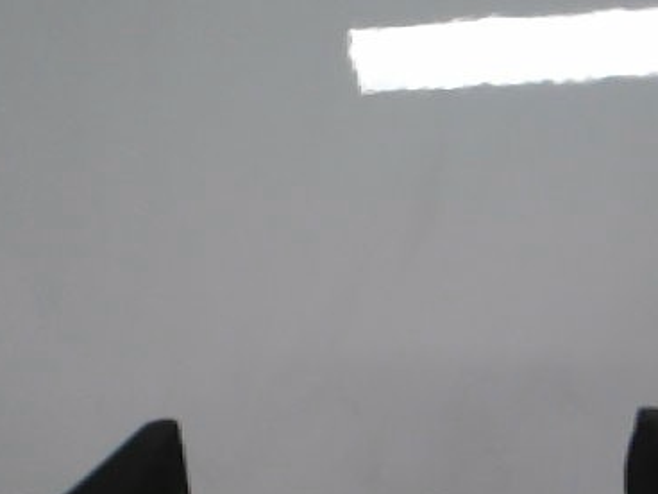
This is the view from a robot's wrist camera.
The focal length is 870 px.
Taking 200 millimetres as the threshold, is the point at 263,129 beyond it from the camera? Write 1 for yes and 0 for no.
1
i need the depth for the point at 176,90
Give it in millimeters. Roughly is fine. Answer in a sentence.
The camera is 394 millimetres from the point at 176,90.
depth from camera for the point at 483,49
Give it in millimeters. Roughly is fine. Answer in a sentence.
Its depth is about 367 millimetres.
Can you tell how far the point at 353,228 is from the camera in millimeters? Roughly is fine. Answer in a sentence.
I'd say 366 millimetres.
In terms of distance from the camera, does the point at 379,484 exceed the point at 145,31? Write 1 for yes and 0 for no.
0
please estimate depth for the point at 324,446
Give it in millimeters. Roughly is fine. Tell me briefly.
Approximately 352 millimetres.
